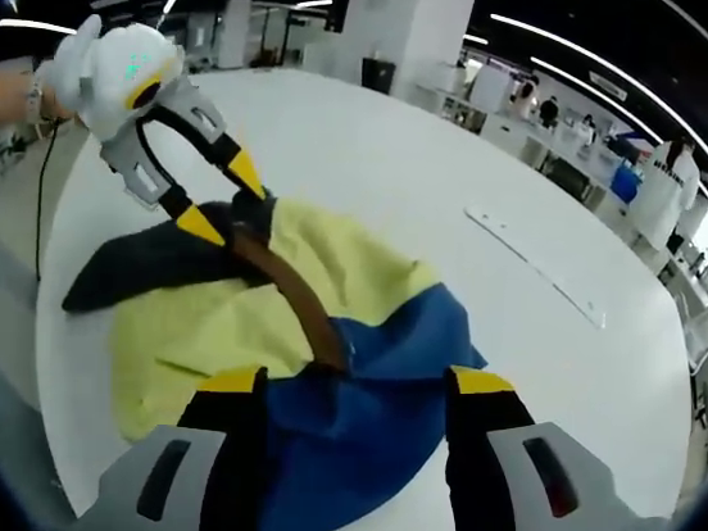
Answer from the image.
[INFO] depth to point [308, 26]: 167.7 inches.
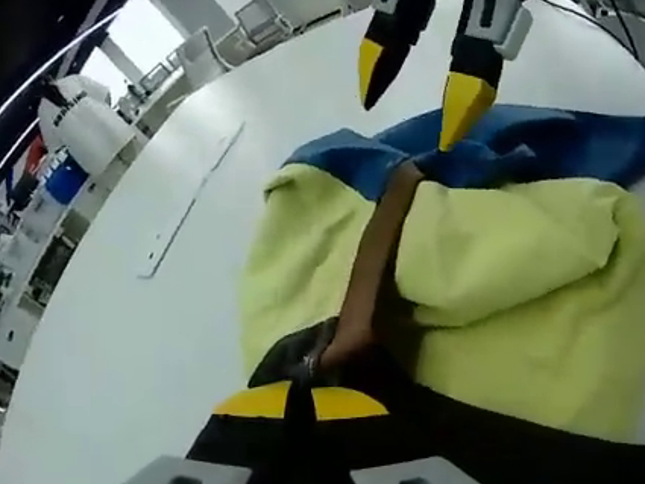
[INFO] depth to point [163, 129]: 36.3 inches.
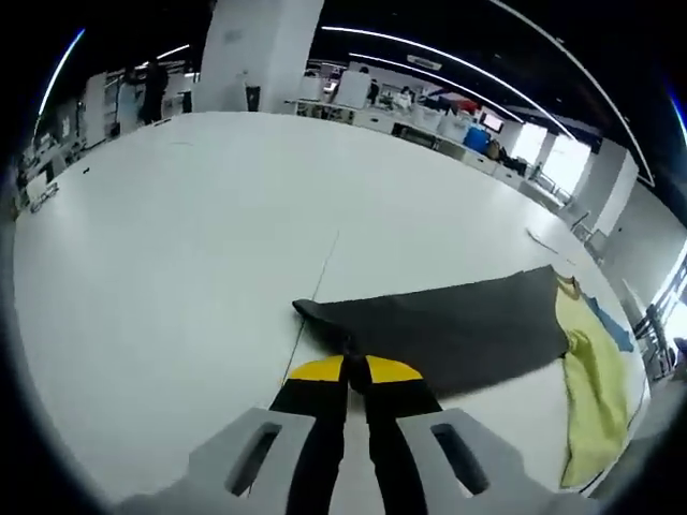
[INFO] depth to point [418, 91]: 210.8 inches.
